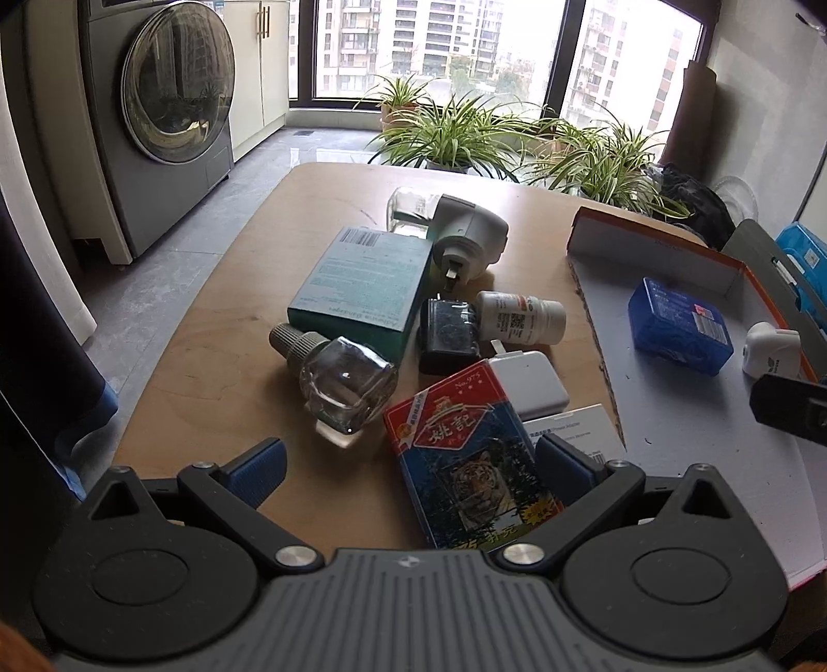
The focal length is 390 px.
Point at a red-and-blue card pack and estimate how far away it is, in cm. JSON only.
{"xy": [463, 448], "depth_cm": 15.2}
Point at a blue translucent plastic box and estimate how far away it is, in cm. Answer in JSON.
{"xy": [678, 327], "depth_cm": 22.3}
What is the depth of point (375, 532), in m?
0.16
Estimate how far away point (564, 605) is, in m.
0.05
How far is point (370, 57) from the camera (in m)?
1.36
